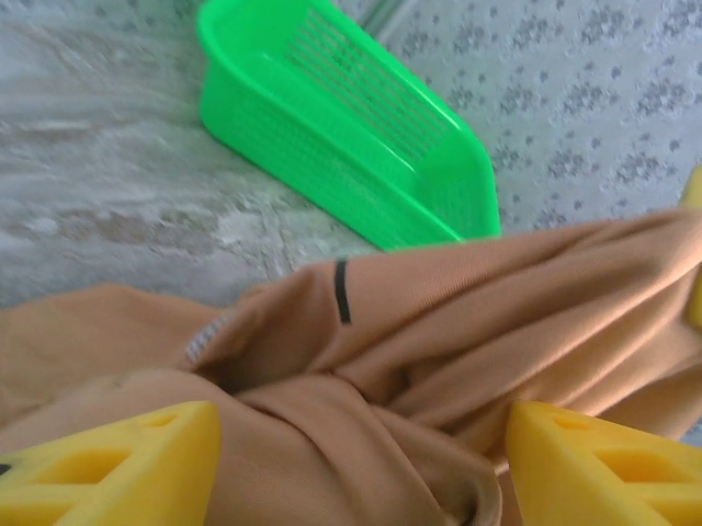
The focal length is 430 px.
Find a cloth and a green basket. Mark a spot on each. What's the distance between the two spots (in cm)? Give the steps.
Cloth: pixel (364, 378), depth ≈ 10.2 cm
Green basket: pixel (305, 95), depth ≈ 56.4 cm
Gap across the image ≈ 25.7 cm
Depth gap = 56.4 - 10.2 = 46.2 cm
Straight-line distance = sqrt(gap across the image^2 + depth gap^2) = sqrt(25.7^2 + 46.2^2) = 52.9 cm
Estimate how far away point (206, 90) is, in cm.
39.1
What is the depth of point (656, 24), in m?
0.503
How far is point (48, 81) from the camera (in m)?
0.345
